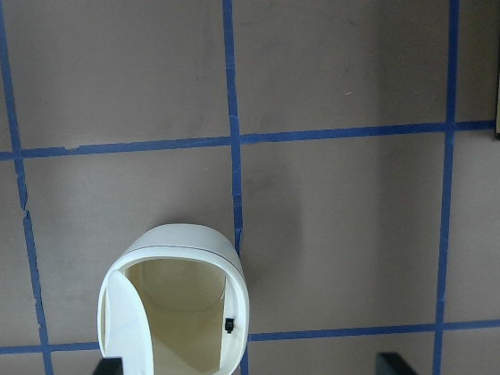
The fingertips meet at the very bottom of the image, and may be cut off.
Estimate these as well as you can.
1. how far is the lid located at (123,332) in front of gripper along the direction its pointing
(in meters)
about 0.153 meters
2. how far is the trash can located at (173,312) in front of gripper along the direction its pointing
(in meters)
about 0.322 meters
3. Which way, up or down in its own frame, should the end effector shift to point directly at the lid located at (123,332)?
down
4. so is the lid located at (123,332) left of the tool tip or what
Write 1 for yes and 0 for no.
1
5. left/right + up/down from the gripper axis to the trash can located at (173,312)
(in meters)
0.064 meters to the left / 0.089 meters down
